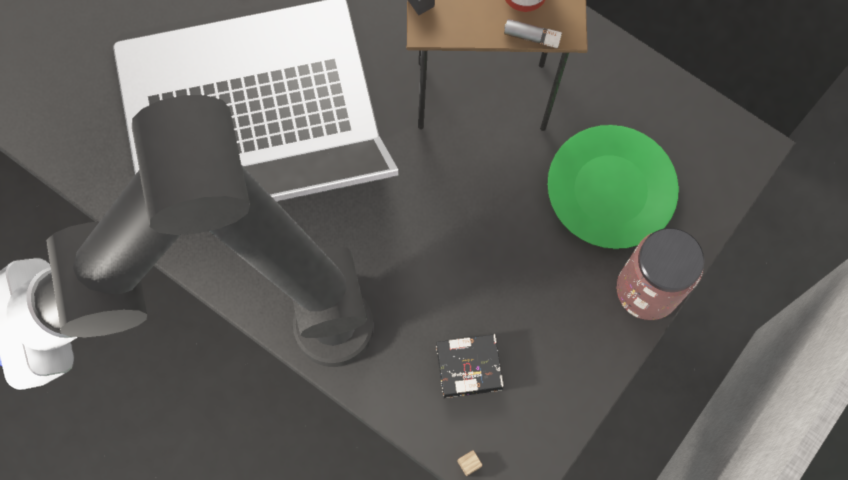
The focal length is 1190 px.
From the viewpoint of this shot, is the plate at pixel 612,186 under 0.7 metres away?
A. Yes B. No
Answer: B.
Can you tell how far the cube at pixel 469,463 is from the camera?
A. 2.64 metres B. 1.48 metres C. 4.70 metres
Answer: B.
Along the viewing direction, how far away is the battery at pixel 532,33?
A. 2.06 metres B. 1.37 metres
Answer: B.
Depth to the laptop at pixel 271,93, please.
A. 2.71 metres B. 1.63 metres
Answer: B.
